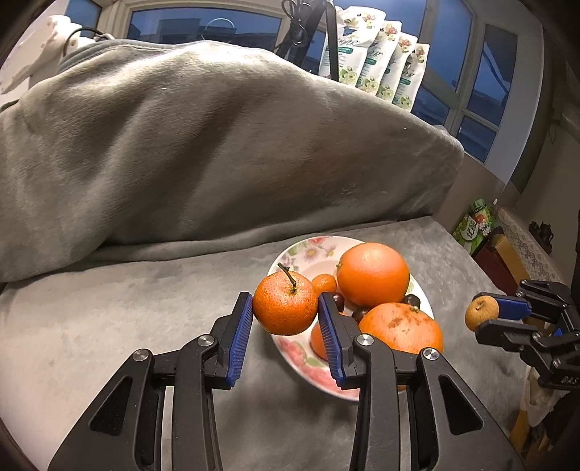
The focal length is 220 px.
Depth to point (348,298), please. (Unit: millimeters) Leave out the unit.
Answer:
200
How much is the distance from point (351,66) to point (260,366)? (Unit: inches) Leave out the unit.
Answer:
18.9
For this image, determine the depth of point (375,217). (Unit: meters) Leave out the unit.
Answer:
0.349
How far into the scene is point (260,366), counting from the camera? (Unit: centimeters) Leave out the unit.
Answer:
15.4
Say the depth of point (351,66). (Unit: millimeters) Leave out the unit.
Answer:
313
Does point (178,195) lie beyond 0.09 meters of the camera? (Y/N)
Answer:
Y
